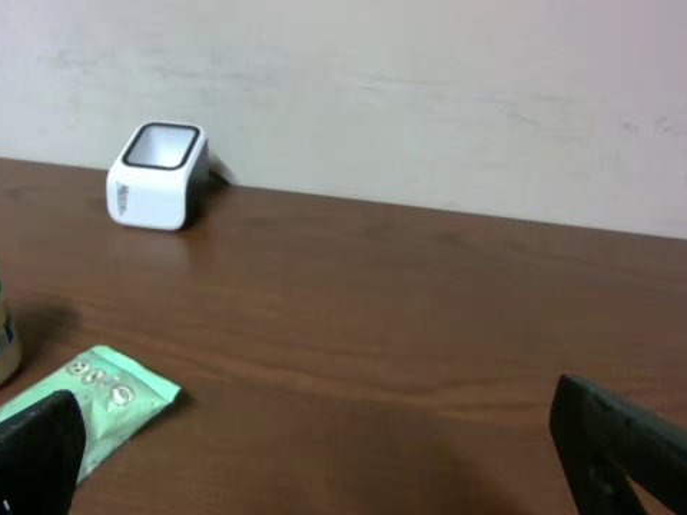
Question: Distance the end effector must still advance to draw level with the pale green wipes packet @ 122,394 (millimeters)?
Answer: It's 153 mm.

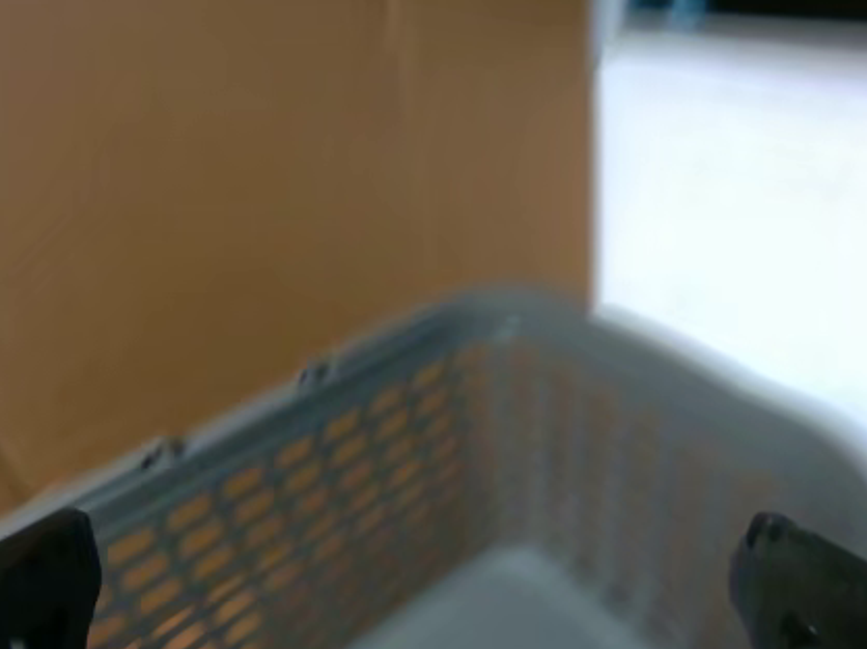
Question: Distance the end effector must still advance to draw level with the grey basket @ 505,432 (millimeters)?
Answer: It's 333 mm.

